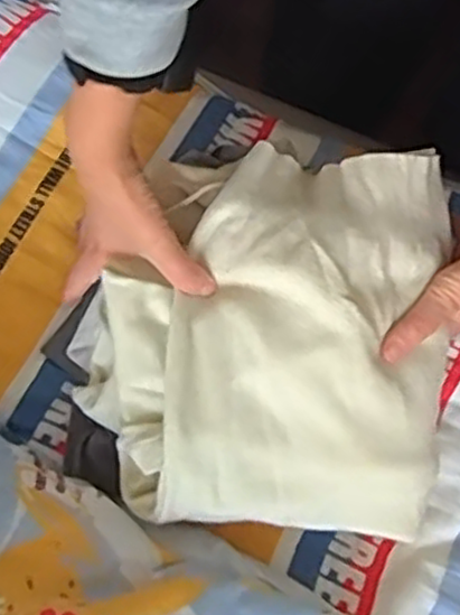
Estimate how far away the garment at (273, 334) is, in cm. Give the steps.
Opposite edges: (263, 140), (263, 522)
Actual span ≈ 27.8 cm
Apparent span = 522 - 140 = 382 px
Focal length ≈ 790 px
Depth = focal length * actual span / apparent span = 790 * 27.8 / 382 = 57.5 cm
